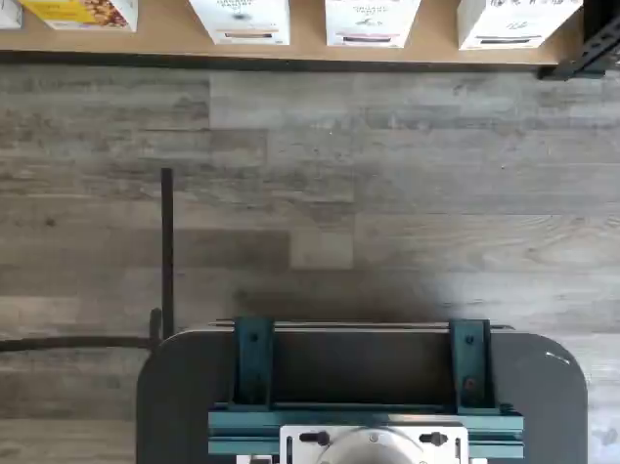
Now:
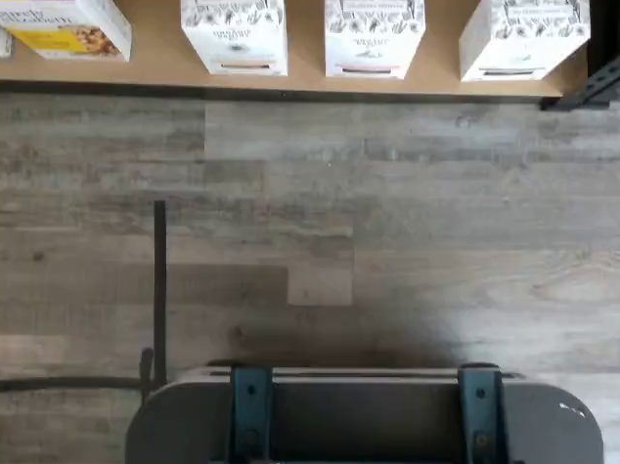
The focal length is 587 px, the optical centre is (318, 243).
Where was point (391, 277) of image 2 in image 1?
[390, 242]
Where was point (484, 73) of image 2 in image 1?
[481, 42]
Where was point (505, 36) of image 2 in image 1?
[499, 3]
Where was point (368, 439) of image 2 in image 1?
[364, 384]
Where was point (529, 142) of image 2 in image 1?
[526, 109]
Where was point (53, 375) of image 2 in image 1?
[66, 335]
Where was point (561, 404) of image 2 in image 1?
[548, 353]
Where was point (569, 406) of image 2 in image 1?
[555, 355]
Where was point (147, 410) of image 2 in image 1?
[156, 356]
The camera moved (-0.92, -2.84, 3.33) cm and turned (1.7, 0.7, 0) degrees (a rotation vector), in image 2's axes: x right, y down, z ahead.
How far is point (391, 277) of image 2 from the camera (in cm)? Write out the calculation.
Match in image 1: (390, 242)
Lens distortion: small
With the camera's turn undone = (390, 242) rotated by (-1.7, -0.7, 0) degrees = (383, 259)
Shift in y = 259 - 277 = -18 px
Pixels from centre = 259 - 243 = 16 px
Depth = (focal length * move down - pixels from centre * move ahead) / shift = (587 * (-2.84) - 16 * 3.33) / (-18) = (-1667.08 - 53.28) / (-18) = -1720.36 / (-18) = 95.6 cm
